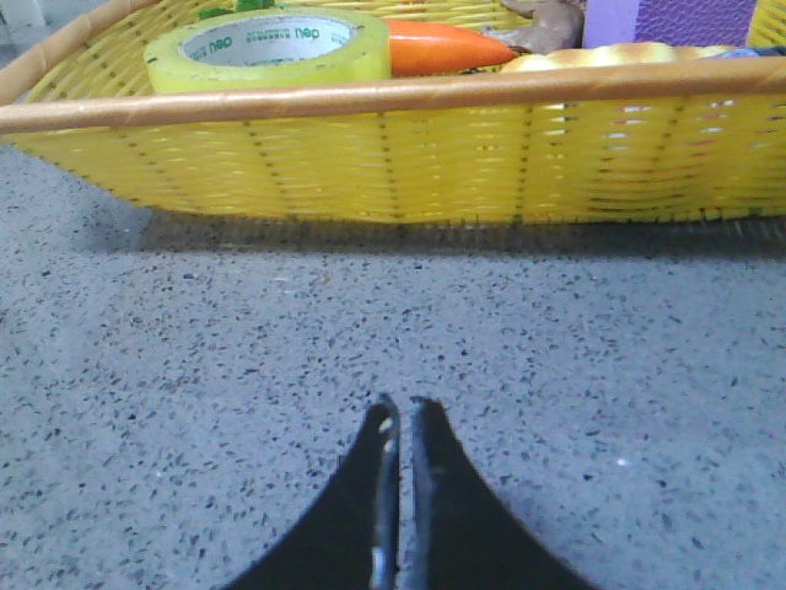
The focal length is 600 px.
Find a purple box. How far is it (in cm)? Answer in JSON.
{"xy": [615, 21], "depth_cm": 31.0}
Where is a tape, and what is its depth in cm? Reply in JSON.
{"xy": [274, 46], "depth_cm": 30.4}
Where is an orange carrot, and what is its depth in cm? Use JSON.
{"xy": [424, 48], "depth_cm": 34.2}
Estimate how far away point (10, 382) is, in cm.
19.6
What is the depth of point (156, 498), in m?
0.158
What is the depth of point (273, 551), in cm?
7.0
